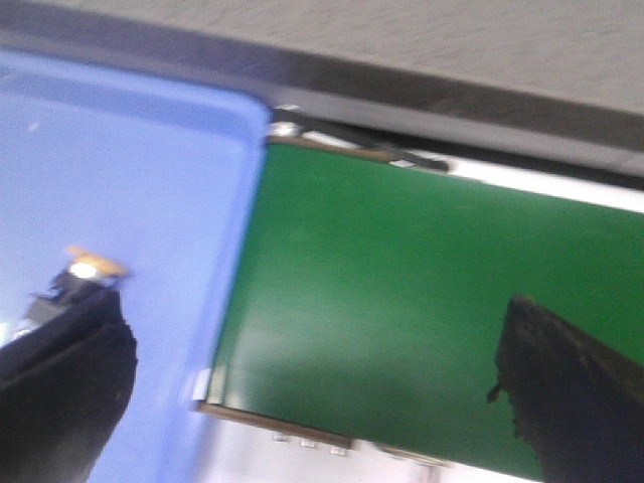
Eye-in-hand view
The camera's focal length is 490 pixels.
Q1. Would you say the surface at <199, 291> sits under 200 millimeters away from the camera? (Y/N)
A1. N

Q2. The surface at <297, 322> vs the surface at <552, 161>: is the first one nearer the camera? (Y/N)
A2. Y

Q3. distance from camera to the surface at <499, 330>? Roughly is fine.
A3. It's 257 millimeters away.

Q4. Figure out whether the surface at <118, 224> or the surface at <552, 113> is nearer the camera.
A4. The surface at <552, 113>, I think.

